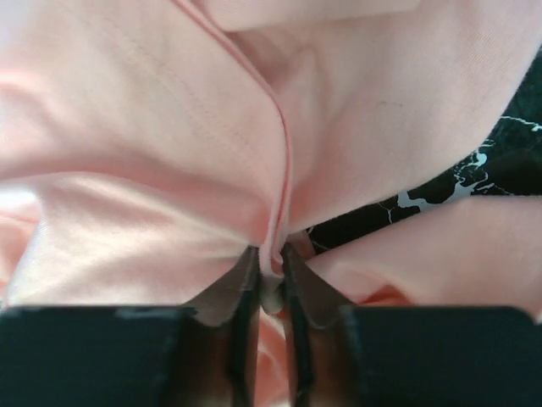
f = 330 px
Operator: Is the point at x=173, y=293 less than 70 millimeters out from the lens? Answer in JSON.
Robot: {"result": false}
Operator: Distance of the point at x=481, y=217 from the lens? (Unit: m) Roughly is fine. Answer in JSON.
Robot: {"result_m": 0.13}
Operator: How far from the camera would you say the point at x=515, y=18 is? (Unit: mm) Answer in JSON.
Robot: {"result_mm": 99}
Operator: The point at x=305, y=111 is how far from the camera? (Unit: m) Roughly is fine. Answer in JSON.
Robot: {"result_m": 0.12}
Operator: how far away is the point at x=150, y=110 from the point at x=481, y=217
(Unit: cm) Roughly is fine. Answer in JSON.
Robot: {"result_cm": 14}
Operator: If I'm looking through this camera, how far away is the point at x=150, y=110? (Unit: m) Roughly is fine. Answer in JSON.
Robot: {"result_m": 0.13}
